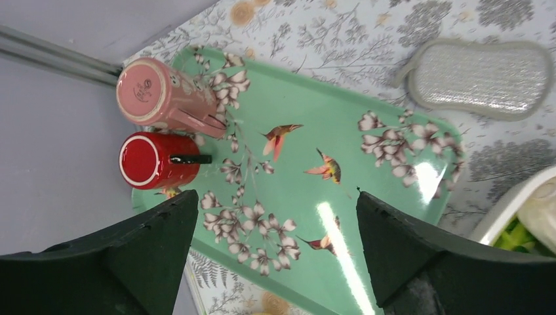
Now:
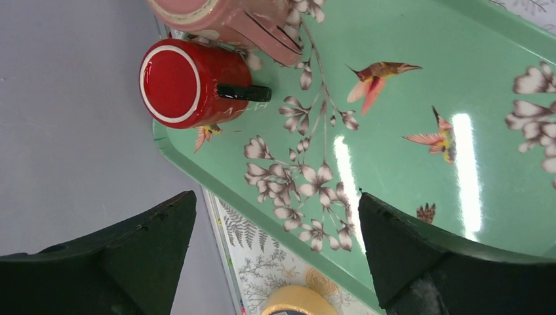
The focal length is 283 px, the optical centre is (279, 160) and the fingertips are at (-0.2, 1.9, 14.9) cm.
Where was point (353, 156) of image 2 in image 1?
[275, 192]
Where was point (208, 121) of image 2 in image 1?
[167, 182]
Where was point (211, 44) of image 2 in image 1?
[170, 132]
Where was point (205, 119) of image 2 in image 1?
[164, 180]
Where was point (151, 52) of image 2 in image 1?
[126, 141]
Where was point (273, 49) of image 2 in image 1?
[204, 129]
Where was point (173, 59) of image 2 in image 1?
[140, 144]
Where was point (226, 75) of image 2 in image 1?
[178, 150]
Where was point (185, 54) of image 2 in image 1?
[148, 139]
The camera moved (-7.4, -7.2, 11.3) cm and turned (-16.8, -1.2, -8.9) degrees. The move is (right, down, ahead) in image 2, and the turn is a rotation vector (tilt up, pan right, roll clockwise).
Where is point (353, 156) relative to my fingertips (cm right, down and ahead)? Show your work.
In image 1: (275, 192)
Lens distortion: small
Without the rotation = (275, 192) rotated by (16.8, 1.2, 8.9) degrees = (283, 108)
Shift in x = 283 − 353 = -70 px
Pixels from centre = 283 − 279 = 4 px
Depth = (focal length × move right − pixels from centre × move ahead) ÷ shift = (283 × (-7.4) − 4 × 11.3) ÷ (-70) = (-2094.2 − 45.2) ÷ (-70) = -2139.4 ÷ (-70) = 30.6 cm
Right of the camera = (x − centre x) × depth ÷ focal length = (353 − 279) × 30.6 ÷ 283 = 8.0 cm
Down from the camera = (y − centre y) × depth ÷ focal length = (156 − 160) × 30.6 ÷ 283 = -0.4 cm
Offset = (right, down, depth) − fingertips = (8.0, -0.4, 30.6) − (-0.2, 1.9, 14.9) = (8.2, -2.3, 15.7) cm
Between the fingers? no
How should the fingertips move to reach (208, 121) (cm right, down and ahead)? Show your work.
In image 1: (167, 182)
Lens distortion: small
Without the rotation = (167, 182) rotated by (16.8, 1.2, 8.9) degrees = (175, 81)
Shift in y = 81 − 121 = -40 px
Pixels from centre = 81 − 160 = -79 px
Depth = (focal length × move down − pixels from centre × move ahead) ÷ shift = (283 × (-7.2) − (-79) × 11.3) ÷ (-40) = (-2037.6 − (-892.7)) ÷ (-40) = -1144.9 ÷ (-40) = 28.6 cm
Right of the camera = (x − centre x) × depth ÷ focal length = (208 − 279) × 28.6 ÷ 283 = -7.2 cm
Down from the camera = (y − centre y) × depth ÷ focal length = (121 − 160) × 28.6 ÷ 283 = -3.9 cm
Offset = (right, down, depth) − fingertips = (-7.2, -3.9, 28.6) − (-0.2, 1.9, 14.9) = (-7.0, -5.8, 13.7) cm
Between the fingers? no
